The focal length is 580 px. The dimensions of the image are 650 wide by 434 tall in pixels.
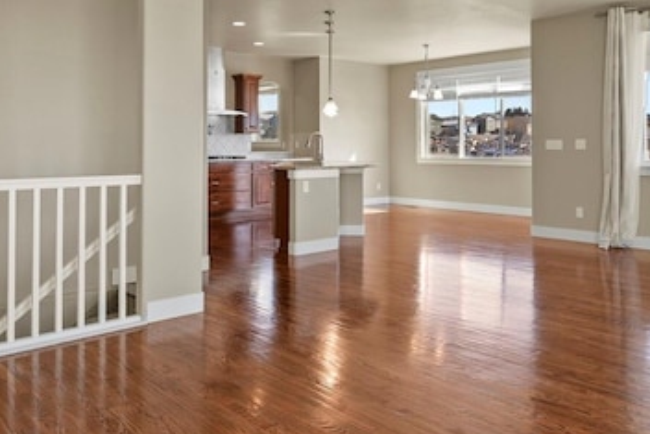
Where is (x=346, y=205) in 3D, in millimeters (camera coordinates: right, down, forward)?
(274, -162, 7387)

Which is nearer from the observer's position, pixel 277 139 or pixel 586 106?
pixel 586 106

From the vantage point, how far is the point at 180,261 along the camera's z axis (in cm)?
396

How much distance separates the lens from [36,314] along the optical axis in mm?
3361

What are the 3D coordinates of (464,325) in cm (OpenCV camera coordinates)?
(88, 67, 373)

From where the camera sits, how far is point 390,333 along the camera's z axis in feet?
11.8

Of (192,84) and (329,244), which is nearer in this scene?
(192,84)

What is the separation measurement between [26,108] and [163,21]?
1.21 m

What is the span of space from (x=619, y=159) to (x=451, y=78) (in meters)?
4.18

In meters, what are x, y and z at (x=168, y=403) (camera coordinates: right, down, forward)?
(-0.67, 0.79, 2.65)

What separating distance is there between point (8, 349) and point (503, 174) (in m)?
7.78

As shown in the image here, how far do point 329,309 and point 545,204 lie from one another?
13.6 feet

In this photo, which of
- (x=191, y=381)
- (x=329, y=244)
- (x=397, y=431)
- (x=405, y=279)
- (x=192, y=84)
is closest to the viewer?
(x=397, y=431)

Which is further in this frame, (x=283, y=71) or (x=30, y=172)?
(x=283, y=71)

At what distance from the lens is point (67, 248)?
4.36 metres

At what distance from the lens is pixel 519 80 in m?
9.06

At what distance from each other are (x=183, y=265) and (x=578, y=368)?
2463 mm

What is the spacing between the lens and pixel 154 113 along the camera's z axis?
372cm

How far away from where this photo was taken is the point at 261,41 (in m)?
8.43

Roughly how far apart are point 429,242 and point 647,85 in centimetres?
301

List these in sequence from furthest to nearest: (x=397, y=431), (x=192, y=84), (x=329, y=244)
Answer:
(x=329, y=244) → (x=192, y=84) → (x=397, y=431)

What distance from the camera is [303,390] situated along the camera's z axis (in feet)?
9.12

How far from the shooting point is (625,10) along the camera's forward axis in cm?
613
